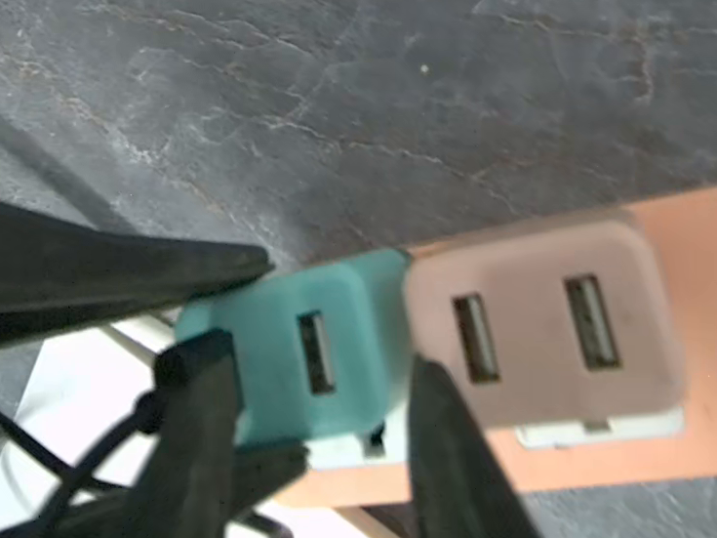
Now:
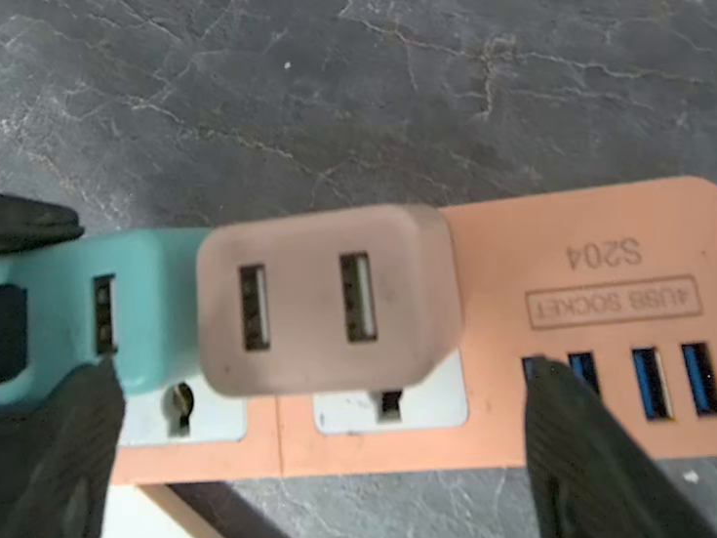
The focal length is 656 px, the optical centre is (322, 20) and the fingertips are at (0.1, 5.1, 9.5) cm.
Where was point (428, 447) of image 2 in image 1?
[647, 457]
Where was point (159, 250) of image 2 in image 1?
[361, 284]
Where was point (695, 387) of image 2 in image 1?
out of view
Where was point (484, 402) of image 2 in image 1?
[701, 407]
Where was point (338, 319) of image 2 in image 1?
[571, 346]
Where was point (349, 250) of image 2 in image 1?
[573, 274]
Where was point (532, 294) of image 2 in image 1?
out of view
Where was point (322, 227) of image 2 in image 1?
[537, 250]
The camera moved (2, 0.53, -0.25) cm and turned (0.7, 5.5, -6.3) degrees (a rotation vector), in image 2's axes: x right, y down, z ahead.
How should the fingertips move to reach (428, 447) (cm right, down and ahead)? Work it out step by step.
Same point in image 1: (647, 457)
Lens distortion: small
With the camera's turn undone = (647, 457) rotated by (-0.7, -5.5, 6.3) degrees = (526, 480)
Parallax in x = 526 - 428 = 98 px
Pixels from centre = 526 - 322 = 204 px
Depth = (focal length * move right - pixels from centre * move ahead) / parallax = (656 * 2 - 204 * (-0.25)) / 98 = (1312 - (-51)) / 98 = 1363 / 98 = 13.9 cm
Right of the camera ≈ 2.3 cm
Down from the camera ≈ 8.4 cm
From the fingertips = (right, down, depth) - fingertips = (2.3, 8.4, 13.9) - (0.1, 5.1, 9.5) = (2.2, 3.3, 4.4) cm
Is that point where the fingertips would close? no
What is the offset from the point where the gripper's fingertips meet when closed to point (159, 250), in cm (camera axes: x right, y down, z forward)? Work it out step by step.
Same point in image 1: (361, 284)
Lens distortion: small
With the camera's turn undone = (361, 284) rotated by (-0.7, -5.5, 6.3) degrees = (268, 293)
Parallax in x = 268 - 159 = 109 px
Pixels from centre = 268 - 322 = -54 px
Depth = (focal length * move right - pixels from centre * move ahead) / parallax = (656 * 2 - (-54) * (-0.25)) / 109 = (1312 - 13.5) / 109 = 1298.5 / 109 = 11.9 cm
Right of the camera ≈ -3.0 cm
Down from the camera ≈ 3.9 cm
From the fingertips = (right, down, depth) - fingertips = (-3.0, 3.9, 11.9) - (0.1, 5.1, 9.5) = (-3.1, -1.2, 2.4) cm
Is that point where the fingertips would close? no
